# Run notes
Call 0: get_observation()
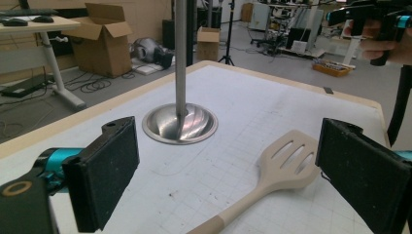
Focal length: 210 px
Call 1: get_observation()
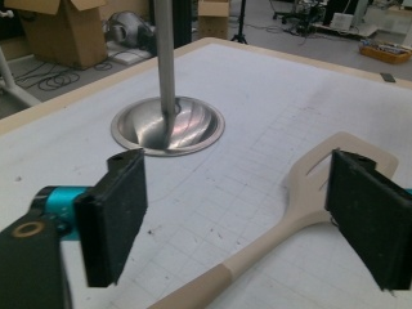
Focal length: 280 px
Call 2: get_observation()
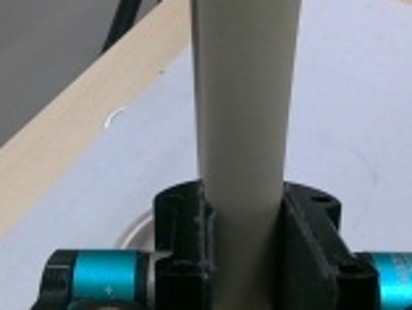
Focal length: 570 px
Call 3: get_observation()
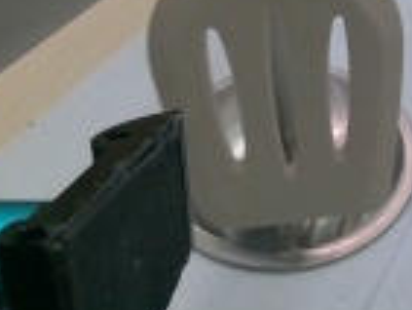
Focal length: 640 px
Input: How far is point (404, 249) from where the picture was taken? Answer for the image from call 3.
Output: approx. 0.307 metres
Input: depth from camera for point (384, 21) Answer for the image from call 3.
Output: approx. 0.213 metres
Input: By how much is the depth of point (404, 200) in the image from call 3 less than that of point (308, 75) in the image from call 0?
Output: 2.191 metres
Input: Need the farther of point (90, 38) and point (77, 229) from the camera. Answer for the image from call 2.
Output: point (90, 38)
